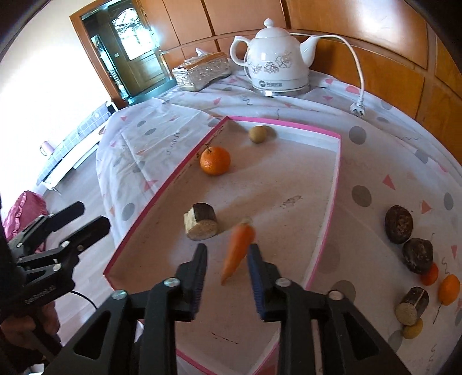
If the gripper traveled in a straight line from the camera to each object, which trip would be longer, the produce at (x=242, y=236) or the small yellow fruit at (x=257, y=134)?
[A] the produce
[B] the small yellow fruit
B
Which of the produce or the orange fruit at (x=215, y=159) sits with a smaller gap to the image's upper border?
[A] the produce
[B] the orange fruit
B
